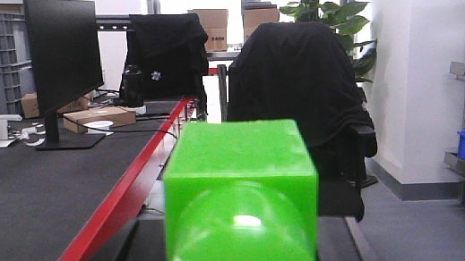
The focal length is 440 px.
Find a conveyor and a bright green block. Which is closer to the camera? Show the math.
Conveyor: pixel (20, 205), depth ≈ 96.8 cm
Bright green block: pixel (242, 213), depth ≈ 7.8 cm
Comparison: 7.8 < 96.8
Closer: bright green block
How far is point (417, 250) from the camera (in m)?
2.201
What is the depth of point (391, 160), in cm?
288.7
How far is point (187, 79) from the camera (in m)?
2.318
